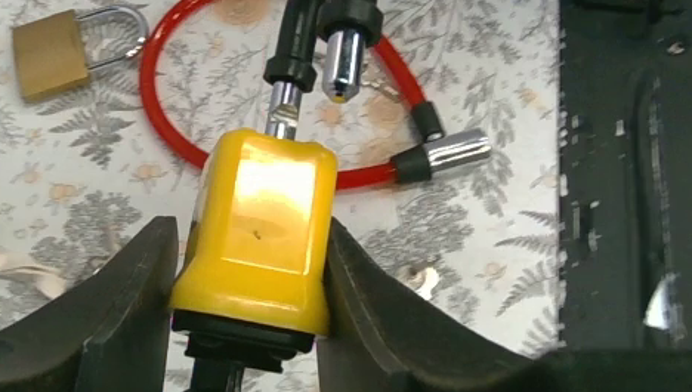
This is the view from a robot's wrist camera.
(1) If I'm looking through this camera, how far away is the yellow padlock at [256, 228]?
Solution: 0.108 meters
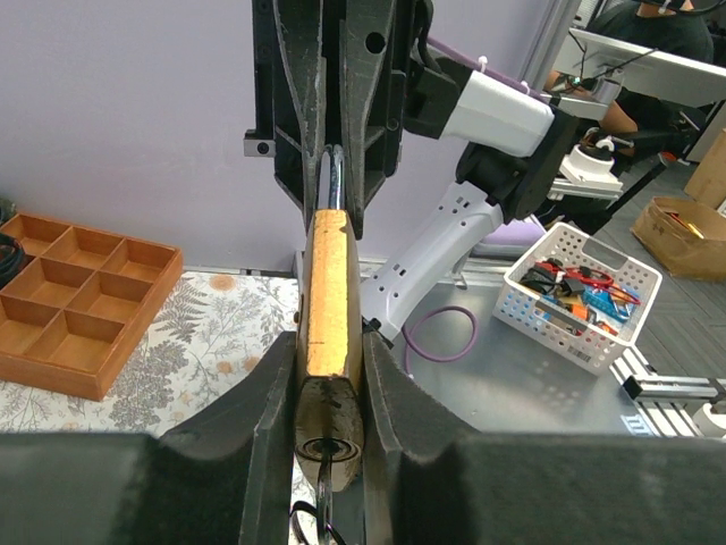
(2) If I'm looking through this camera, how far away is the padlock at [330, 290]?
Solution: 0.112 meters
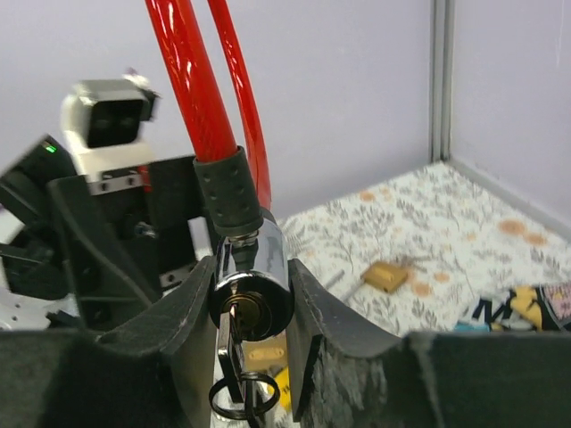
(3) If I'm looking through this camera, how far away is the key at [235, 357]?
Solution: 0.104 meters
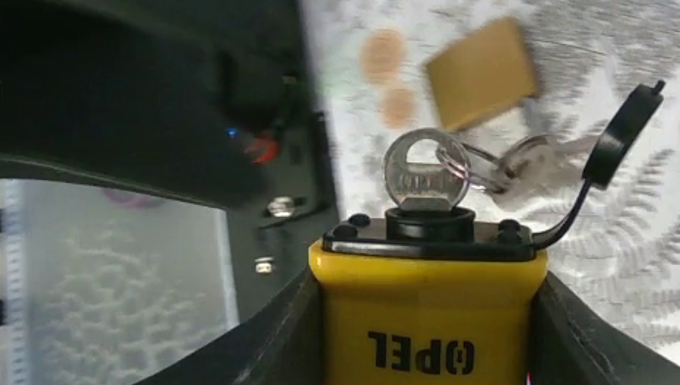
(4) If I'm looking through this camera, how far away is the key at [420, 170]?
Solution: 0.135 meters
